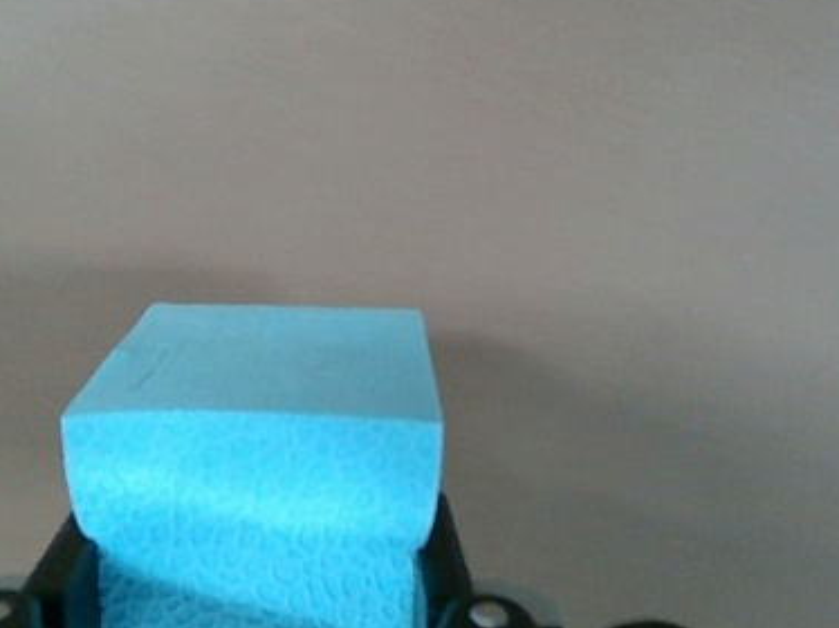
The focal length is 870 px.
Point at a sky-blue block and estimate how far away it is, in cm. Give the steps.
Pixel: (254, 447)
Edge pixels: (86, 530), (427, 530)
Apparent size = 427 - 86 = 341 px
True size ≈ 5.4 cm
Distance from the camera = focal length × true size / apparent size = 870 × 5.4 / 341 = 13.8 cm
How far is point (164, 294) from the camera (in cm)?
24.9
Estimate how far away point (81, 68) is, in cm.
24.3
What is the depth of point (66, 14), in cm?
24.2
